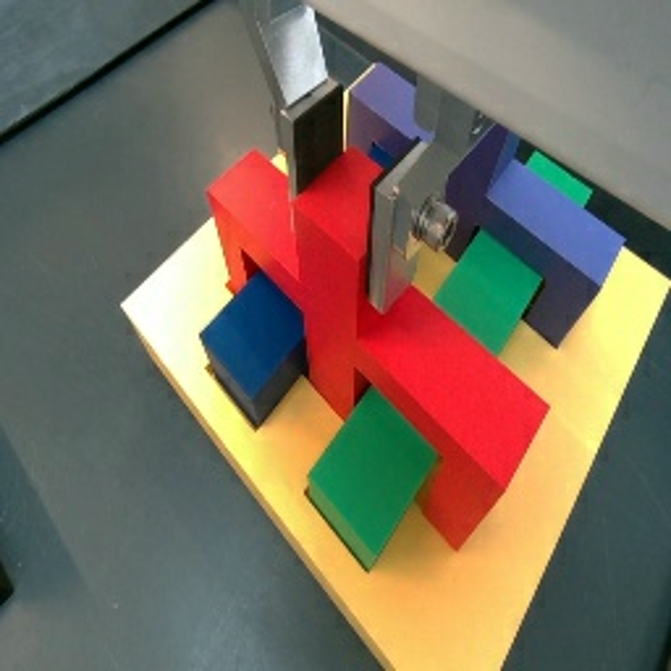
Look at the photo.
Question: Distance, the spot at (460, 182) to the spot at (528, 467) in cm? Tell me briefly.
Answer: It comes to 11.5 cm.

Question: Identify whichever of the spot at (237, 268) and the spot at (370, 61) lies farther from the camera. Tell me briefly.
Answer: The spot at (370, 61), by depth.

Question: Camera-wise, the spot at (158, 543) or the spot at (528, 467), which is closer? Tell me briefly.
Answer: That's the spot at (528, 467).

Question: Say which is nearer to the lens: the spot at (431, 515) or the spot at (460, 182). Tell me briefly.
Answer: Pretty sure it's the spot at (431, 515).

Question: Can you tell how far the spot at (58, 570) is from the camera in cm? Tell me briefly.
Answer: I'd say 22.9 cm.

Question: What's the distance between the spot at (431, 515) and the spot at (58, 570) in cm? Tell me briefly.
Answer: Best guess: 20.7 cm.

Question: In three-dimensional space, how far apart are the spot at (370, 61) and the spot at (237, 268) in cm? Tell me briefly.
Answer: 27.1 cm

